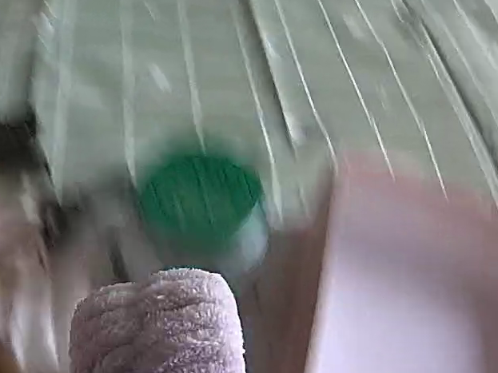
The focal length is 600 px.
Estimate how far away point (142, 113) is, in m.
0.419
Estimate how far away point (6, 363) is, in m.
0.265
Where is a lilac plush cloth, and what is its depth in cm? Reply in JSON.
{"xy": [165, 337], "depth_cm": 12.6}
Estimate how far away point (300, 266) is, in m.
0.355
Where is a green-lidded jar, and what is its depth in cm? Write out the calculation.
Position in the image: (201, 208)
Edge pixels: (137, 198), (266, 225)
Apparent size = sqrt((266 - 137)^2 + (225 - 198)^2) = 132 px
Physical size: about 6.4 cm
Depth = focal length * physical size / apparent size = 600 * 6.4 / 132 = 29.1 cm
